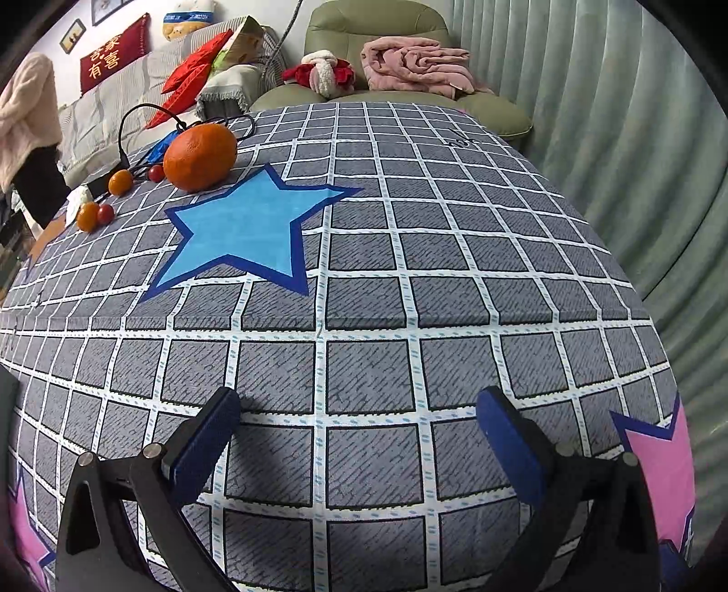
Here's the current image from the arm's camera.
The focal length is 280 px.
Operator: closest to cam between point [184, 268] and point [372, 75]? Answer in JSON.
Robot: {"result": "point [184, 268]"}
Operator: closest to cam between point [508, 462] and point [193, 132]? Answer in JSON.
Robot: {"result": "point [508, 462]"}
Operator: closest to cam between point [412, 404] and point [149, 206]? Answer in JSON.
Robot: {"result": "point [412, 404]"}
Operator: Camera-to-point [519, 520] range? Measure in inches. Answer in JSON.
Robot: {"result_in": 3.0}
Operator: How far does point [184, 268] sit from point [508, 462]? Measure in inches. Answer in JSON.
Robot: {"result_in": 7.9}
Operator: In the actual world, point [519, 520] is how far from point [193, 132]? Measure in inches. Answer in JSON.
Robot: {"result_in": 13.4}
